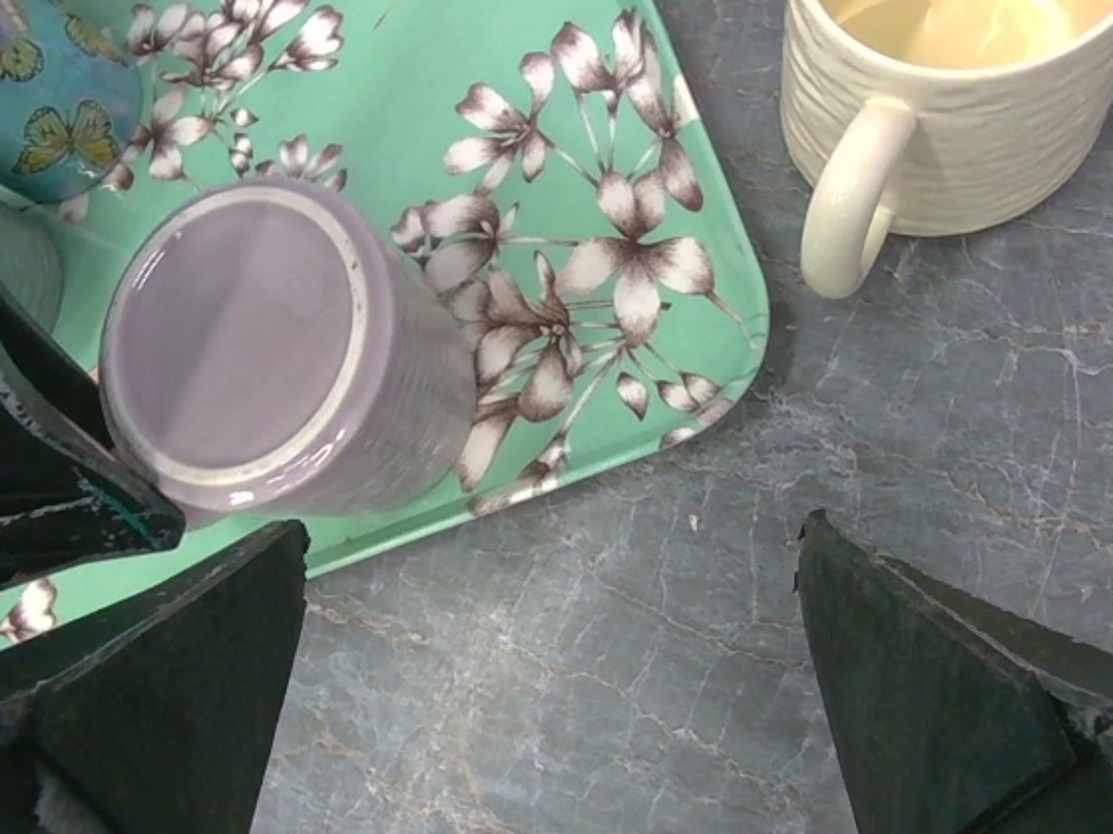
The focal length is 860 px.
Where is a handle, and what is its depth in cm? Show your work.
Pixel: (847, 219)
Endpoints: (827, 297), (881, 97)
Span in the image = √((881 - 827)² + (297 - 97)²) = 207 px
Physical span ≈ 5.7 cm
Distance from the camera = focal length · physical span / span in the image = 860 · 5.7 / 207 = 23.7 cm
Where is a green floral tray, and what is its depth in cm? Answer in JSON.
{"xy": [460, 88], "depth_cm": 34.7}
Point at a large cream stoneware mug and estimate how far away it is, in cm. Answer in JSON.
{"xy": [1000, 88], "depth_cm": 21.2}
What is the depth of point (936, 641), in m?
0.094
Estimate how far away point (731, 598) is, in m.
0.283
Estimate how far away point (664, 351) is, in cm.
30.2
